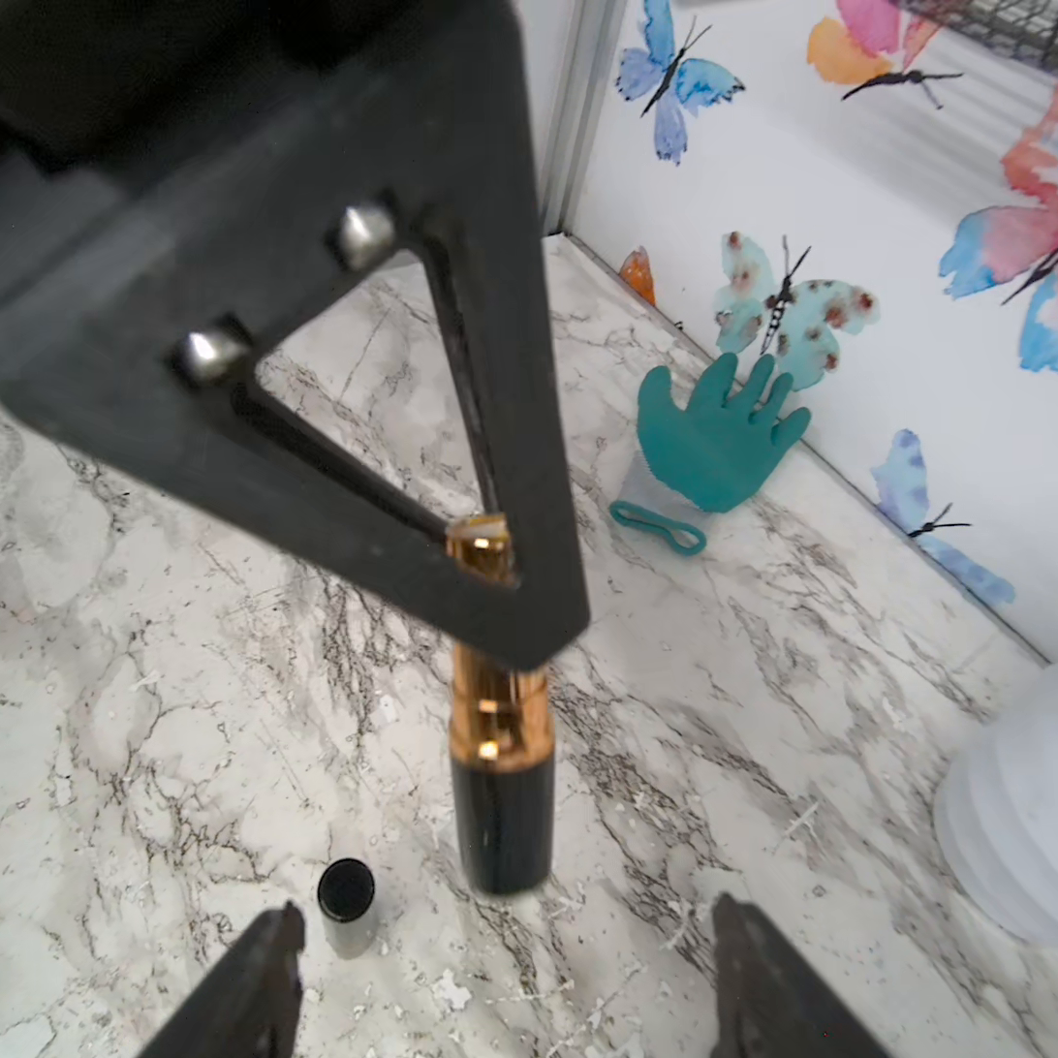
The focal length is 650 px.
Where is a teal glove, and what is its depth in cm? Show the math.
Location: (714, 450)
Edges: (639, 393), (756, 490)
Apparent span = sqrt((756 - 639)^2 + (490 - 393)^2) = 152 px
True span: about 11.3 cm
Depth = focal length * true span / apparent span = 650 * 11.3 / 152 = 48.3 cm
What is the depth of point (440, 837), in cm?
31.3
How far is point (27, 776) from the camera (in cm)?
29.8
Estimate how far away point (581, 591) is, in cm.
9.4
